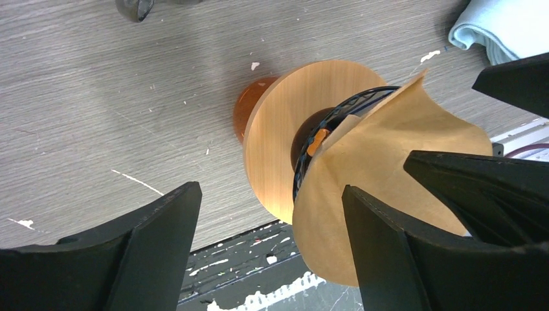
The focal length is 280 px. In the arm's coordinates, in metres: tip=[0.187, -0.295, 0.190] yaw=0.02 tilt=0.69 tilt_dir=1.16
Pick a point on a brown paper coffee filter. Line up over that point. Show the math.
Brown paper coffee filter: pixel (388, 188)
Spot straight below the gripper: (252, 171)
Error right in the picture ~ 0.053 m
Error up in the picture ~ 0.005 m (measured in the arm's xy plane; from this camera angle, the point appears below the landing spot)
Picture right, in the arm's axes = (cos(yaw), sin(yaw)) = (cos(0.02), sin(0.02)) = (1.000, 0.020)
Picture up, in the arm's axes = (-sin(yaw), cos(yaw)) = (-0.020, 1.000)
Move = error right * picture right + error up * picture up = 0.053 * (1.000, 0.020) + 0.005 * (-0.020, 1.000) = (0.053, 0.006) m
Target = tip + move = (0.187, -0.295) + (0.053, 0.006) = (0.240, -0.289) m
Length of the move = sqrt(0.053**2 + 0.006**2) = 0.053 m
Already lined up (within 0.02 m)? 0.053 >= 0.02, so no
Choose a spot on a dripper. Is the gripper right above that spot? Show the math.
Dripper: pixel (272, 142)
Spot straight below the gripper: (252, 171)
Error right in the picture ~ 0.012 m
Error up in the picture ~ 0.019 m
Picture right, in the arm's axes = (cos(yaw), sin(yaw)) = (cos(0.02), sin(0.02)) = (1.000, 0.020)
Picture up, in the arm's axes = (-sin(yaw), cos(yaw)) = (-0.020, 1.000)
Move = error right * picture right + error up * picture up = 0.012 * (1.000, 0.020) + 0.019 * (-0.020, 1.000) = (0.012, 0.019) m
Target = tip + move = (0.187, -0.295) + (0.012, 0.019) = (0.199, -0.276) m
Length of the move = sqrt(0.012**2 + 0.019**2) = 0.022 m
Lined up (within 0.02 m)? 0.022 >= 0.02, so no
